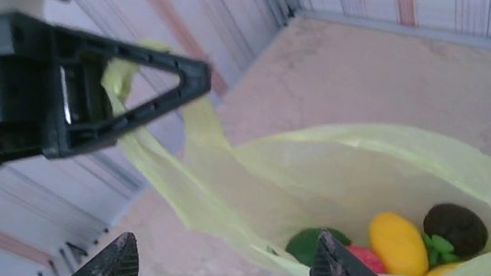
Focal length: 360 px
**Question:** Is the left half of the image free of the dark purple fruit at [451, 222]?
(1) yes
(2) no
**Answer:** (1)

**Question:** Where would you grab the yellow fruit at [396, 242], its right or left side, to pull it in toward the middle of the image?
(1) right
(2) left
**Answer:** (2)

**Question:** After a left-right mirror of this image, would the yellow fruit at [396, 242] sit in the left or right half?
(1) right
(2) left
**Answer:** (2)

